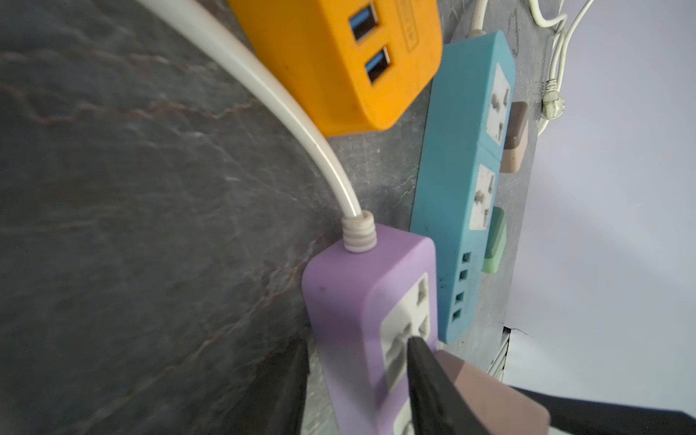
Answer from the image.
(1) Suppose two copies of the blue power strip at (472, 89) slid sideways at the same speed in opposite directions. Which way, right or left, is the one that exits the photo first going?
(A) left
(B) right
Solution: (B) right
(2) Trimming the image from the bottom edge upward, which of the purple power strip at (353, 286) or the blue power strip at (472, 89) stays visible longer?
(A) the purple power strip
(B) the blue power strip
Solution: (B) the blue power strip
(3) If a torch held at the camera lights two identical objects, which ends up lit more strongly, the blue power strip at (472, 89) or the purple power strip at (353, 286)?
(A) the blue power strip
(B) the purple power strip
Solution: (B) the purple power strip
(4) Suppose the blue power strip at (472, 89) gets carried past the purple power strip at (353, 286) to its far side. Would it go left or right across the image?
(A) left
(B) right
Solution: (A) left
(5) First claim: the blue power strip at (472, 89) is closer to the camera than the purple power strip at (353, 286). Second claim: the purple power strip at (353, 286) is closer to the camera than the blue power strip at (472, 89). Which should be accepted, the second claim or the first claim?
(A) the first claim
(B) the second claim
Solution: (B) the second claim
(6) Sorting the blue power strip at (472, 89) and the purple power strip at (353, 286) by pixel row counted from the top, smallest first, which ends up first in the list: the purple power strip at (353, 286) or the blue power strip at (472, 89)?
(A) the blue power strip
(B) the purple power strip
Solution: (A) the blue power strip
